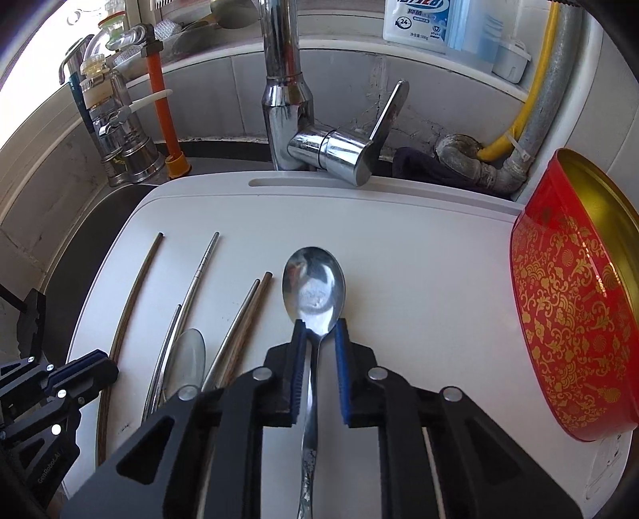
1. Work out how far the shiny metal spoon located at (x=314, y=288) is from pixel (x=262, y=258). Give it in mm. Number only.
53
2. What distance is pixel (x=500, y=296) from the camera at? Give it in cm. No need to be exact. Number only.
14
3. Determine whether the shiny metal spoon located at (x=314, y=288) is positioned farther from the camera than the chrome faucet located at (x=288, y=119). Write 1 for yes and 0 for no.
0
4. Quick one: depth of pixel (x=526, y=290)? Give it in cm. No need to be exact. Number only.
13
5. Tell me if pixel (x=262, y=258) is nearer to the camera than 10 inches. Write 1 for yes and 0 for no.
1
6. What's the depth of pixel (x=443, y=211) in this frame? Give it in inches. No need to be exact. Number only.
7
